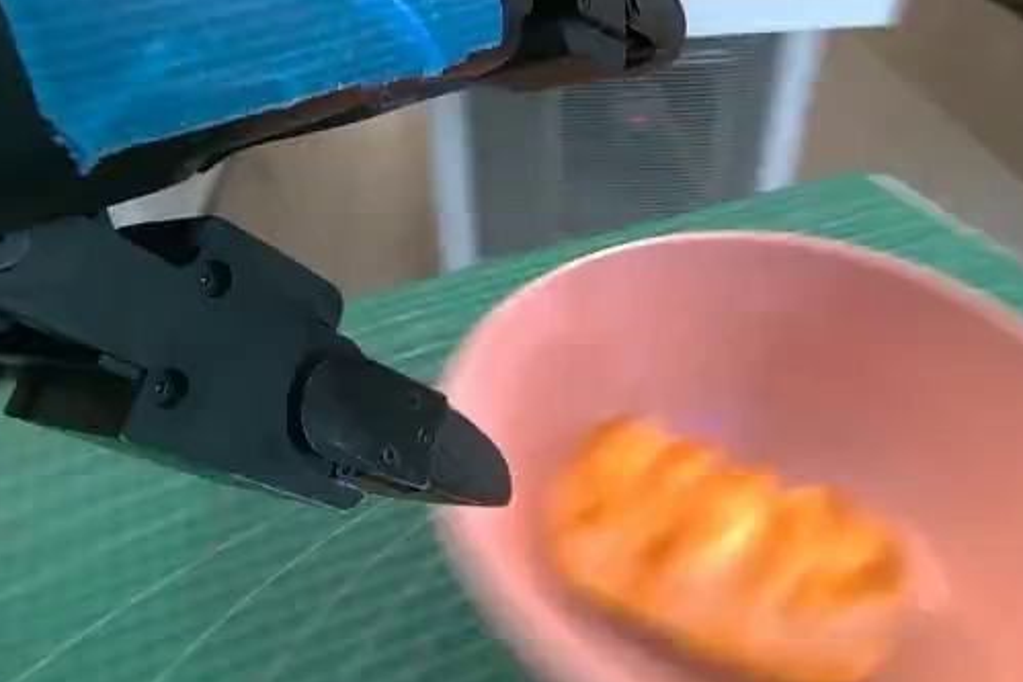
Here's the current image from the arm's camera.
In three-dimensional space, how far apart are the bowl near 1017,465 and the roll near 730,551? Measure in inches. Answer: 3.7
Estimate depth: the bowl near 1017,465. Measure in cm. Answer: 24.3
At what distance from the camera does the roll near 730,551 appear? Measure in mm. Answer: 231
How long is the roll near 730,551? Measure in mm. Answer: 105
